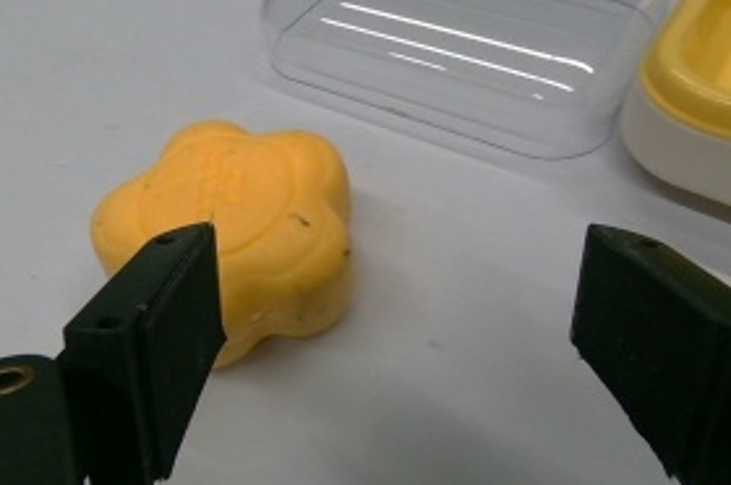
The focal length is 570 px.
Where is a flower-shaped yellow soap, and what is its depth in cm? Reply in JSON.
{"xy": [262, 183], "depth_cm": 13.0}
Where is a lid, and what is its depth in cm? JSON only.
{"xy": [463, 27], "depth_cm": 21.8}
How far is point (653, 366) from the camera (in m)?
0.08
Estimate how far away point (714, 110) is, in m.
0.13
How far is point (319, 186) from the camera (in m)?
0.13
